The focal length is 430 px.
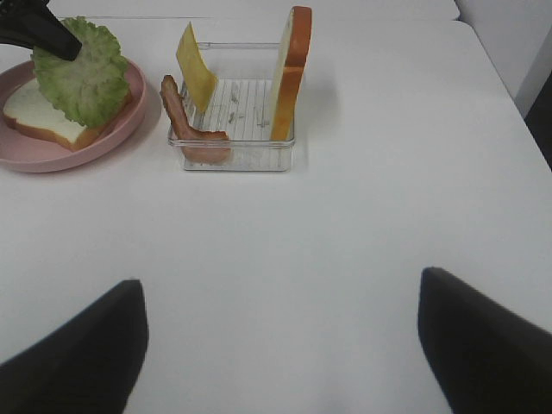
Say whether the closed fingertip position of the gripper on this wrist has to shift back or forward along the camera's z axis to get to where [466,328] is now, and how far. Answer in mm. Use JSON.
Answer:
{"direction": "back", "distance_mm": 25}

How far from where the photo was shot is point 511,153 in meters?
0.491

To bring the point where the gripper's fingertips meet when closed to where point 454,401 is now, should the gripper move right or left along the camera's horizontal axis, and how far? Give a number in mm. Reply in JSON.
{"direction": "right", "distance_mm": 42}

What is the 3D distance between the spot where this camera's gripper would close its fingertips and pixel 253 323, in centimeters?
25.7

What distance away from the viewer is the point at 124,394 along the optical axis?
0.104m

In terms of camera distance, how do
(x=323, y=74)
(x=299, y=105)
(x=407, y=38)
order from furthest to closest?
1. (x=407, y=38)
2. (x=323, y=74)
3. (x=299, y=105)

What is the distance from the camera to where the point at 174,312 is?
37.1 cm

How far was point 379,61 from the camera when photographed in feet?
2.013

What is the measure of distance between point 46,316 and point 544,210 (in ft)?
1.570

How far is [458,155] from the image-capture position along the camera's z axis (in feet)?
1.611

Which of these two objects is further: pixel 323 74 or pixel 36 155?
pixel 323 74

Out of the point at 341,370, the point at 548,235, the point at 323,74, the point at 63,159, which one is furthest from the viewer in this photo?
the point at 323,74

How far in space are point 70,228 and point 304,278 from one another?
0.238 meters

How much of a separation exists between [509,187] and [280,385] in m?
0.313

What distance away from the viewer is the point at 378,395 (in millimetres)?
326

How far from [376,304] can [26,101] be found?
460 millimetres

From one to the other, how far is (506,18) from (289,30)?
0.333 meters

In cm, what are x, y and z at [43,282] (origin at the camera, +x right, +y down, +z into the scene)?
(-20.9, 8.2, 39.2)

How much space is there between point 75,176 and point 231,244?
0.651 ft

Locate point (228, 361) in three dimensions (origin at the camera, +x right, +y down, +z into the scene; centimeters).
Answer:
(-3.7, 13.6, 34.4)

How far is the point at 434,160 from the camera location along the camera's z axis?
485 millimetres

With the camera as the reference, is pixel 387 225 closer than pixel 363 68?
Yes

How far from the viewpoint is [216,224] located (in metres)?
0.432

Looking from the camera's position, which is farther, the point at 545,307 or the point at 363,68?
the point at 363,68

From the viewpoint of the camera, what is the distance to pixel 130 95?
54.6 centimetres

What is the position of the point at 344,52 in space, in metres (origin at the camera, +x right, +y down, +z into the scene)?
(0.099, -0.202, 0.630)

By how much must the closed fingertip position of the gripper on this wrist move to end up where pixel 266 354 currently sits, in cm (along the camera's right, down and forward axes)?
(-0.8, 10.0, 22.6)
